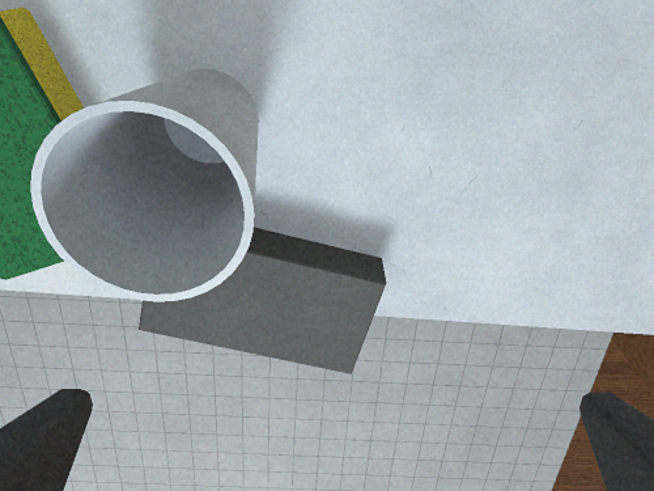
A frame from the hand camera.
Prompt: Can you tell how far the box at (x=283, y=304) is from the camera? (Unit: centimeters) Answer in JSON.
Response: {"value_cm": 27.9}

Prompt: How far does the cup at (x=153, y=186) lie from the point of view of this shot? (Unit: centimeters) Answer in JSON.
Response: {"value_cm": 23.1}

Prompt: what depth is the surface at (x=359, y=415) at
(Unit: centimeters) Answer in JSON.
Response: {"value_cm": 35.9}

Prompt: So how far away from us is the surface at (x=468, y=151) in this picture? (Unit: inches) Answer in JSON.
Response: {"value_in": 10.6}

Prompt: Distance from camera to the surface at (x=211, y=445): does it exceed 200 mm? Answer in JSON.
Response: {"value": true}

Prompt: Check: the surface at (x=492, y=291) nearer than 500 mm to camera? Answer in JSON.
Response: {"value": true}

